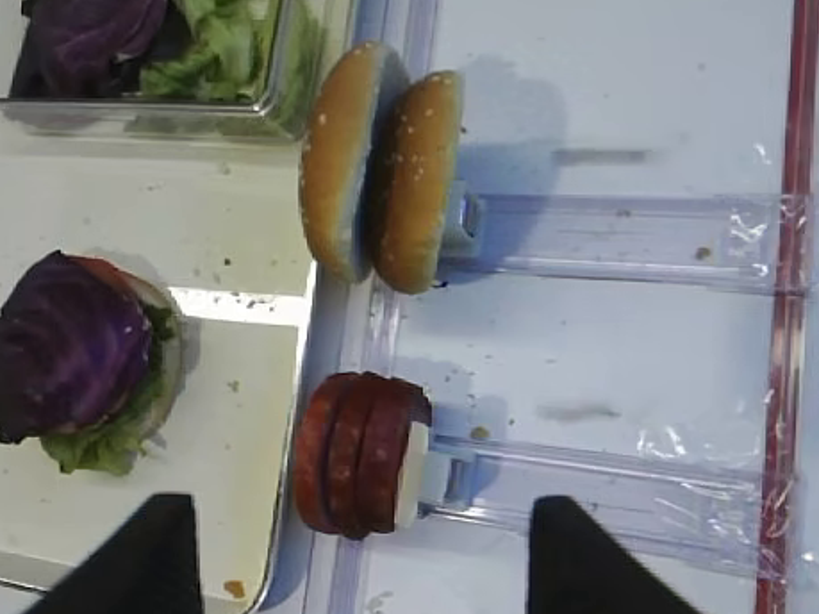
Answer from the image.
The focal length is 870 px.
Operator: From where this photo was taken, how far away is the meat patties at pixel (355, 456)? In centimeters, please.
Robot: about 32.9 cm
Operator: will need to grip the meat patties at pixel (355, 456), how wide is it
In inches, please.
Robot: about 1.9 in
